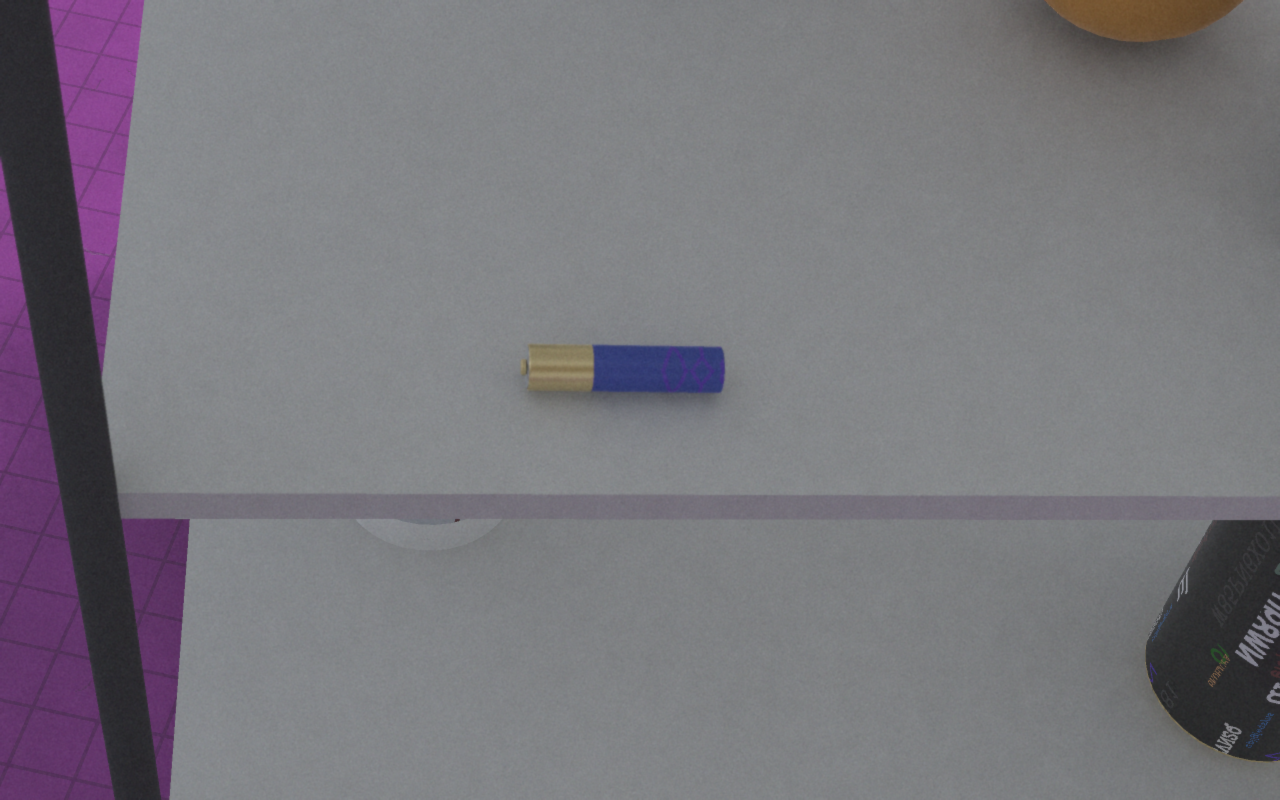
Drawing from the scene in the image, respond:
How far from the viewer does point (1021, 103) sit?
0.533 meters

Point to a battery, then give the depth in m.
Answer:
(624, 368), 0.447 m

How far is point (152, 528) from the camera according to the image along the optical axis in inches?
26.97

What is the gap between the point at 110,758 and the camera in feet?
1.633

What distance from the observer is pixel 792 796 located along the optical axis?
2.092 ft

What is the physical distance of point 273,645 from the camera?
2.135ft

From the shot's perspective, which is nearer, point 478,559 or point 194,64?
point 194,64

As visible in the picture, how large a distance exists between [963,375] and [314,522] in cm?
28.7

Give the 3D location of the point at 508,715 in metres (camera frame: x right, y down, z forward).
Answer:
(-0.042, 0.101, 0.644)

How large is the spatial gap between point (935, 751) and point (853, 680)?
36 mm

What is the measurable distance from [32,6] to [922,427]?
0.733ft

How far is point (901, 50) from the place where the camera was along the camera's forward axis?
0.541 metres

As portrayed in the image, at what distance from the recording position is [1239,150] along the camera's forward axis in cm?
53.1

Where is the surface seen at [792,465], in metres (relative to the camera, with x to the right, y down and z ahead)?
(0.034, 0.014, 0.447)

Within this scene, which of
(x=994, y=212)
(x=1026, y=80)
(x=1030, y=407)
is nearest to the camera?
(x=1030, y=407)

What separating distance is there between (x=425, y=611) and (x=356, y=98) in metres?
0.216

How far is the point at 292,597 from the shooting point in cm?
66.3

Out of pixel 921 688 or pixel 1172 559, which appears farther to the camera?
pixel 1172 559
